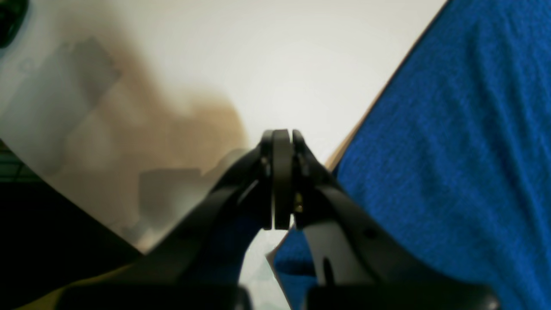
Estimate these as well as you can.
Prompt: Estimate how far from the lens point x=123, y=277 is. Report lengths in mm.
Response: 50 millimeters.

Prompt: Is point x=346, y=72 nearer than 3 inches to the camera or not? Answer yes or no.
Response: No.

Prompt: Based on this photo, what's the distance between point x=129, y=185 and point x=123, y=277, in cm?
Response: 15.9 centimeters.

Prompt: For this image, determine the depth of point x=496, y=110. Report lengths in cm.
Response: 15.9 centimeters.

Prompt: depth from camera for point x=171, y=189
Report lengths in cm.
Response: 18.0 centimeters.

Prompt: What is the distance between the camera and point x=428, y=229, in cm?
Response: 15.8 centimeters.

